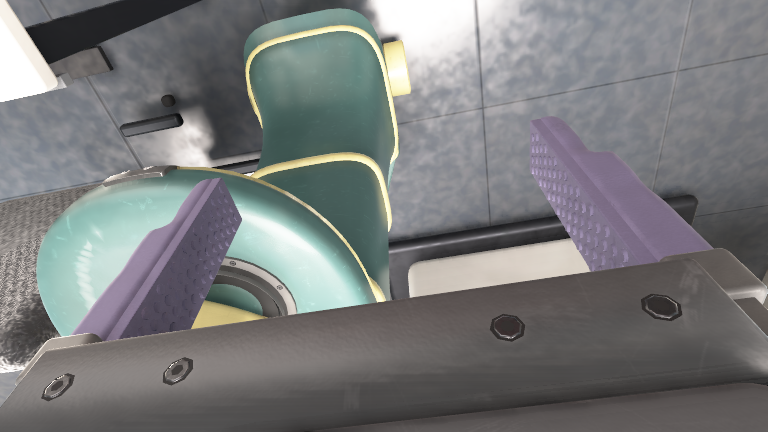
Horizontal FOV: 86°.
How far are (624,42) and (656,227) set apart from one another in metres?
1.425

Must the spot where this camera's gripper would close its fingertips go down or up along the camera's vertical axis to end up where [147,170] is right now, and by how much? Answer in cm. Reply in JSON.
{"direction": "up", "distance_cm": 2.5}

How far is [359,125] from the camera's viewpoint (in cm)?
88.8

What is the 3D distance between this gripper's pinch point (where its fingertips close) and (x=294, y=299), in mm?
297

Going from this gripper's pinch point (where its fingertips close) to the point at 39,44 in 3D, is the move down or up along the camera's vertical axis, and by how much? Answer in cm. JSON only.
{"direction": "up", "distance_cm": 22.8}

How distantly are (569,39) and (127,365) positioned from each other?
1.415m

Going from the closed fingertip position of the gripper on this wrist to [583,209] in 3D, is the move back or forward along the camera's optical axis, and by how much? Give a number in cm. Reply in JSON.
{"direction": "back", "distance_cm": 4.9}

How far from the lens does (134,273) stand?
11.1 centimetres

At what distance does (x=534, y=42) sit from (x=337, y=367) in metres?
1.370

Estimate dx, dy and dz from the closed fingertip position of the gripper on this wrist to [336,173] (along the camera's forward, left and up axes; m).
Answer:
(0.591, 0.082, 0.061)

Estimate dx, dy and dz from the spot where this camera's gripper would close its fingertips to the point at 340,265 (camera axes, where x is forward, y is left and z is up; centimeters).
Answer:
(25.4, 4.0, -6.4)

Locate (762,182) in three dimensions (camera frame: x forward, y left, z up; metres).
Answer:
(1.519, -1.391, 0.123)

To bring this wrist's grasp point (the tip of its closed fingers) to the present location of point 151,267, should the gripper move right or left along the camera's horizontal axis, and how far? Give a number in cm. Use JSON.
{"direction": "left", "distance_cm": 6.0}

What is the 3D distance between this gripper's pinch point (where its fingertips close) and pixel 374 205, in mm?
554

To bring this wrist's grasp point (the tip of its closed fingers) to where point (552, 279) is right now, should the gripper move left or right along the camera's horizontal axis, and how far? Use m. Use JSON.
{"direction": "right", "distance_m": 0.029}

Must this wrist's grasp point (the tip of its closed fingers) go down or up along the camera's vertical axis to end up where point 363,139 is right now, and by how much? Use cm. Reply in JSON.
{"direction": "up", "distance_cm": 14.2}

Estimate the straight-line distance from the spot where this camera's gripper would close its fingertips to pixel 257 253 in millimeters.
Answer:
263

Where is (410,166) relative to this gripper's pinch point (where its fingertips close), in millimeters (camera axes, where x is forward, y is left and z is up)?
(1317, -97, 160)

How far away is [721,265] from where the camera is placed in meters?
0.074

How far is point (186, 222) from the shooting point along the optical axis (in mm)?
129
